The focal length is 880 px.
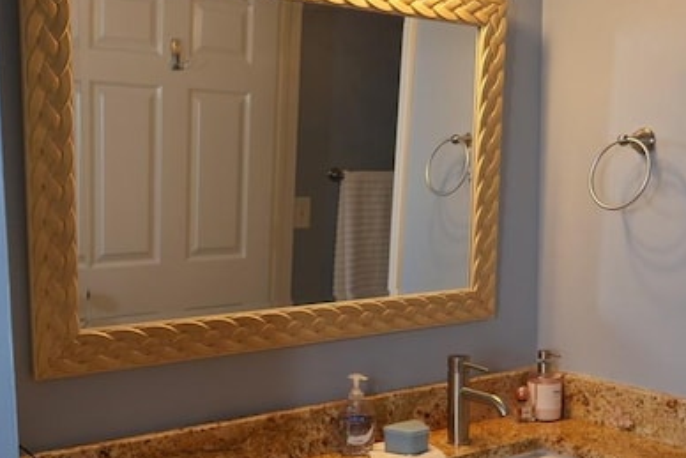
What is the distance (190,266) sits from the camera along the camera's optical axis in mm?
1566

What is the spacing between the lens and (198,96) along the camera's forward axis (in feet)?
5.10

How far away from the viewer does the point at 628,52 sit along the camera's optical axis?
6.15ft

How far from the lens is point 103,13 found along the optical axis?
1462 millimetres

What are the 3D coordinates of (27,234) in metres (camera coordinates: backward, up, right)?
(-1.40, -0.01, -0.49)

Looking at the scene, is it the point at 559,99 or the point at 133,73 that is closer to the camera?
the point at 133,73

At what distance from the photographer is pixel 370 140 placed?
1.81m

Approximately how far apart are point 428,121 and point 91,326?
83 centimetres

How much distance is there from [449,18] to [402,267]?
530 millimetres

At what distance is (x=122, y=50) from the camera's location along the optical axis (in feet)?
4.86

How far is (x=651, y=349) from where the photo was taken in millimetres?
1856

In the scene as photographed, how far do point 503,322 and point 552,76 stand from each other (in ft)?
1.90

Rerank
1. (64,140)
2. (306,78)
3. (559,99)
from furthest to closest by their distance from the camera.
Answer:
(559,99), (306,78), (64,140)

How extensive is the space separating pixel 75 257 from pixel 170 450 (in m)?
0.37

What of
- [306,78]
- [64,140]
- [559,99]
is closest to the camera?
[64,140]

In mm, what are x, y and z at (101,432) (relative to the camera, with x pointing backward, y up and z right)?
(-1496, -342, -405)

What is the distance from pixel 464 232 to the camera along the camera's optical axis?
6.40 feet

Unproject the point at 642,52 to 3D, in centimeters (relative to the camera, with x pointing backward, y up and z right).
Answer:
(-185, 37, 63)

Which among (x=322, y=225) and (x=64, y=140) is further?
(x=322, y=225)

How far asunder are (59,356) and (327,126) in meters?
0.66

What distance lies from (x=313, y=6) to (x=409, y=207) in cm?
47

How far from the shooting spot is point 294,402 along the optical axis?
1.71 m

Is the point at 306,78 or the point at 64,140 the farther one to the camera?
the point at 306,78
